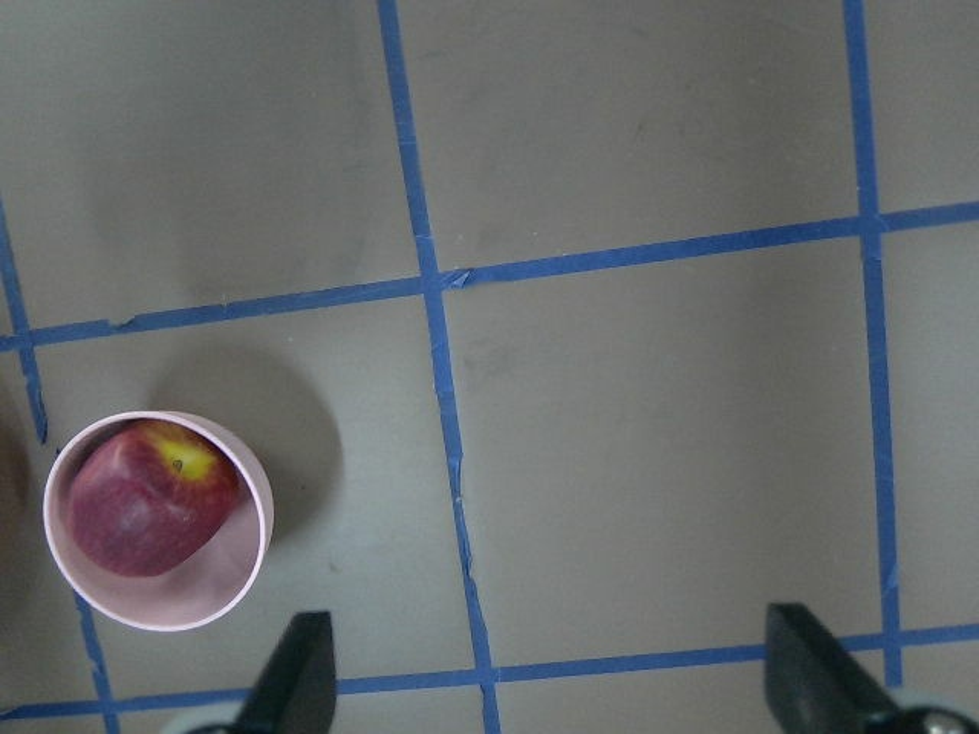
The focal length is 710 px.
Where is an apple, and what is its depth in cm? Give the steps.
Location: (155, 493)
Endpoints: (98, 447), (198, 548)
Span in pixels = √((198 − 98)² + (548 − 447)²) = 142 px
Actual span ≈ 7.2 cm
Depth = focal length × actual span ÷ span in pixels = 710 × 7.2 ÷ 142 = 36.0 cm
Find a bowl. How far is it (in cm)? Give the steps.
Location: (202, 589)
Endpoints: (43, 515), (272, 526)
Span in pixels = √((272 − 43)² + (526 − 515)²) = 229 px
Actual span ≈ 12.3 cm
Depth = focal length × actual span ÷ span in pixels = 710 × 12.3 ÷ 229 = 38.1 cm
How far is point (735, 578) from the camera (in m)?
0.407
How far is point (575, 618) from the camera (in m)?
0.417
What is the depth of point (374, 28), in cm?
37.2
